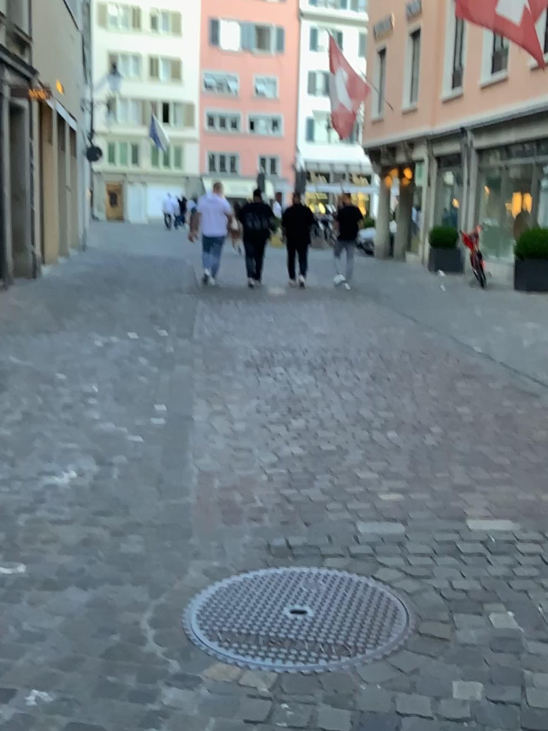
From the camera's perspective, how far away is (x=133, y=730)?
7.08 ft

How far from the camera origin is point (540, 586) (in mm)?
2991

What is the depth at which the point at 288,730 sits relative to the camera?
2.17m

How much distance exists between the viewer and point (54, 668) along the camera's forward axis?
8.02 ft

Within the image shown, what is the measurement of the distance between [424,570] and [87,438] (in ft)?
6.63

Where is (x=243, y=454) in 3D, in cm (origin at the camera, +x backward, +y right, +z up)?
(-435, -15, -44)

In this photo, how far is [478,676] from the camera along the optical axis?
2408 mm

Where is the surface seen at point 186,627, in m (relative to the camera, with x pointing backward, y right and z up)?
(-2.69, -0.27, -0.79)

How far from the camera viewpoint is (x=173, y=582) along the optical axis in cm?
306

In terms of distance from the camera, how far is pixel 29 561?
318cm

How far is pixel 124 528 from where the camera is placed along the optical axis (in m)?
3.56

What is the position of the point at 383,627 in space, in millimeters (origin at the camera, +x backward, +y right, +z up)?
(-2667, 331, -790)

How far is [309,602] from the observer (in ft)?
9.31
